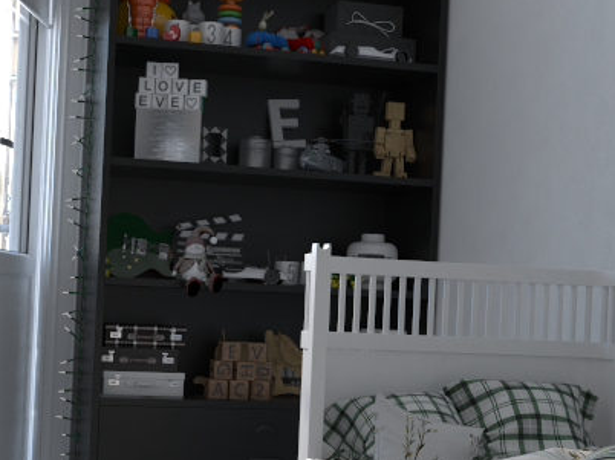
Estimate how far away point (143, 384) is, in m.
3.574
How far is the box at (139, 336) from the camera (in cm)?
360.8
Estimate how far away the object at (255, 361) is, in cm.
373.5
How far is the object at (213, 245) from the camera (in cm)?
373.4
